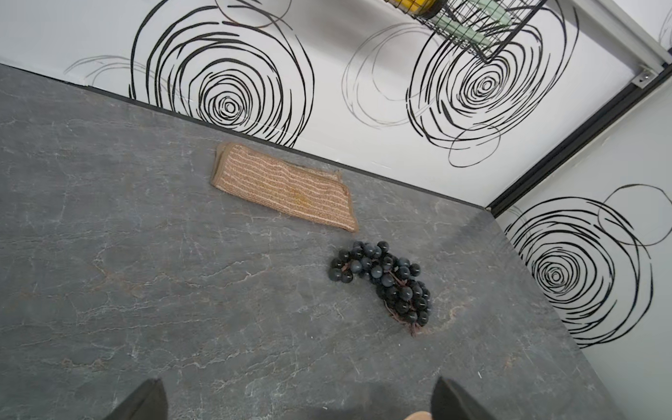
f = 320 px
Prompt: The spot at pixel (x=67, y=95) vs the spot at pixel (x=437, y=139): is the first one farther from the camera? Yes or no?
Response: no

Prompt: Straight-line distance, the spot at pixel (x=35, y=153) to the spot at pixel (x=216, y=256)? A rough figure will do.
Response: 0.24m

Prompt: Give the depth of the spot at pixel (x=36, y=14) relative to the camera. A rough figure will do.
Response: 0.41m

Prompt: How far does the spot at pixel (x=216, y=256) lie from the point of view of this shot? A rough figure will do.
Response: 0.39m

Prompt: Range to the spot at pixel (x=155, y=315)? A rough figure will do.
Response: 0.31m

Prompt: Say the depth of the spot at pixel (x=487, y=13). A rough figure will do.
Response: 0.38m

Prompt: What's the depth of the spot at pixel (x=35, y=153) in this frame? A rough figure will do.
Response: 0.34m

